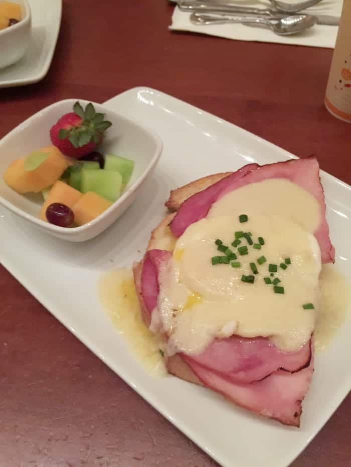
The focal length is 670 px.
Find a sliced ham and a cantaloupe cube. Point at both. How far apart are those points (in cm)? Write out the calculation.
Sliced ham: pixel (255, 175), depth ≈ 49.0 cm
Cantaloupe cube: pixel (37, 173), depth ≈ 50.0 cm
Difference in the image plane ≈ 16.2 cm
Depth difference = 50.0 - 49.0 = 1.0 cm
Distance = sqrt(difference in the image plane^2 + depth difference^2) = sqrt(16.2^2 + 1.0^2) = 16.2 cm
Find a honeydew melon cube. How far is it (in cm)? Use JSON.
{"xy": [102, 183], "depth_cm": 51.0}
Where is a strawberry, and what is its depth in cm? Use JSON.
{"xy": [79, 131], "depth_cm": 51.8}
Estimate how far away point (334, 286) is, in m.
0.48
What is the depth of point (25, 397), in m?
0.45
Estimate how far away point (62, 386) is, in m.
0.45
